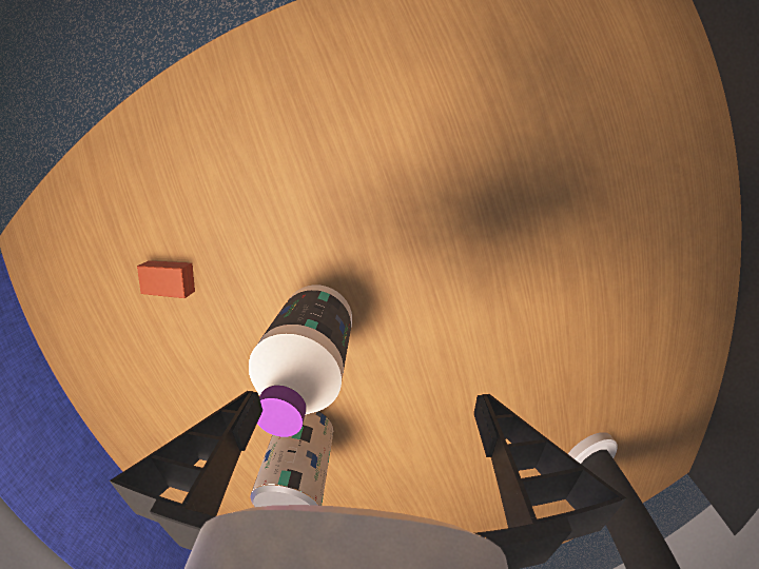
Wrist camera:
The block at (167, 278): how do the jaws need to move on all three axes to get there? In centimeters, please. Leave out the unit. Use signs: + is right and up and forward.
(-20.6, +0.3, +15.1)
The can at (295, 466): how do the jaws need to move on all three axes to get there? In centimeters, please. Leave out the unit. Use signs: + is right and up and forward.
(-7.2, -15.0, +8.0)
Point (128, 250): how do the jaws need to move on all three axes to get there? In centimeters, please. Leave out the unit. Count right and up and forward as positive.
(-27.7, +2.8, +17.3)
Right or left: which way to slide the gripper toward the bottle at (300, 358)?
left
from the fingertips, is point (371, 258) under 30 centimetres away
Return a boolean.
True
